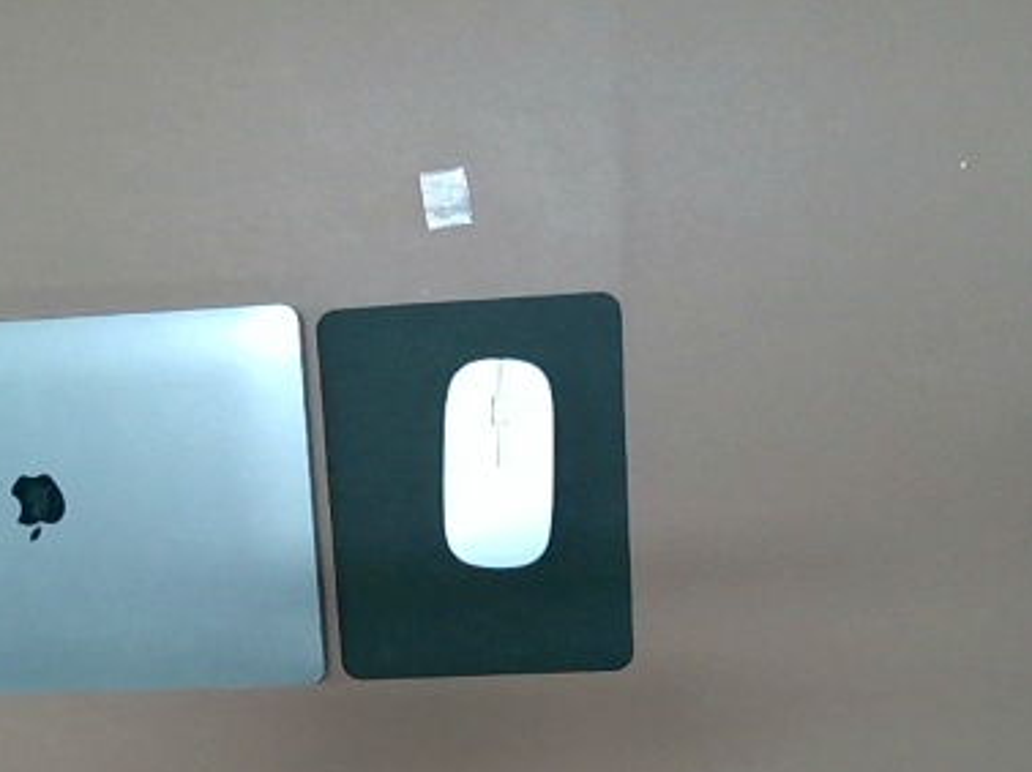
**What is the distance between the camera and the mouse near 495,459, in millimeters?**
Maybe 573 mm.

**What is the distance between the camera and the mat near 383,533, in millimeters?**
Maybe 584 mm.

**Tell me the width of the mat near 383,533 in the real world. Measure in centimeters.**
Around 16.1 cm, I'd say.

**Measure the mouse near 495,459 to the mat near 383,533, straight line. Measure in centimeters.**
Around 7.4 cm, point to point.

